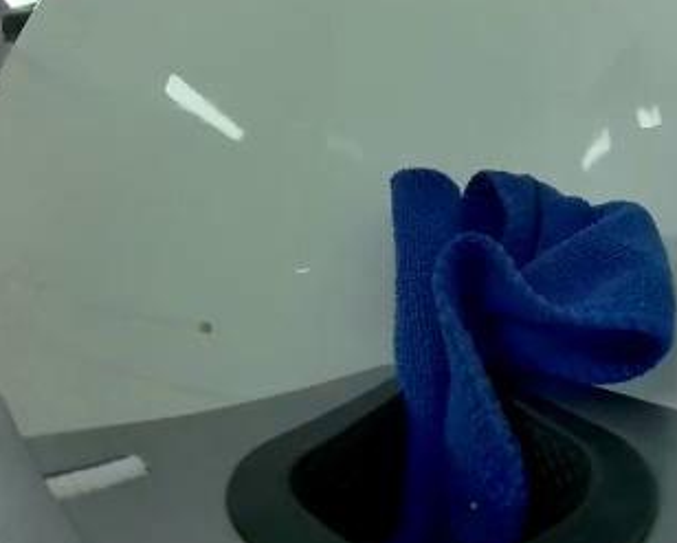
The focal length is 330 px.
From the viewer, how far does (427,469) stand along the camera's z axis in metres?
0.089

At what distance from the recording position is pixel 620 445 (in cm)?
4.9

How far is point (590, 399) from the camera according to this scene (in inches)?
2.64

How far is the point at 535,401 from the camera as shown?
0.073 meters

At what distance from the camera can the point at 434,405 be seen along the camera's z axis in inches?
3.38

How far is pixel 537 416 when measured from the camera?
0.068 meters
